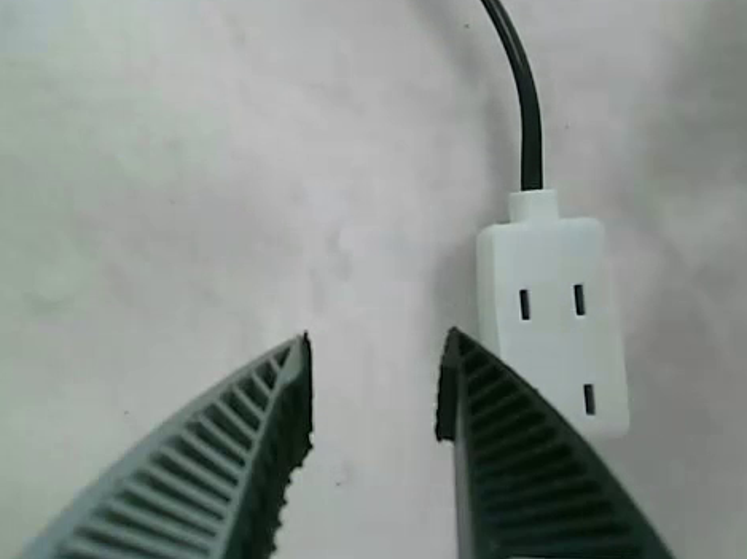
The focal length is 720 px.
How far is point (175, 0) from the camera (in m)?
0.185
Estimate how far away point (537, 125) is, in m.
0.171
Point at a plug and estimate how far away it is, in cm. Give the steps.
Location: (547, 301)
Edge pixels: (479, 324), (614, 308)
Size in pixels = √((614 - 479)² + (324 - 308)²) = 136 px
Physical size ≈ 2.9 cm
Depth = focal length × physical size / size in pixels = 720 × 2.9 / 136 = 15.4 cm
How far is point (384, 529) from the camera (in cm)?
17.9
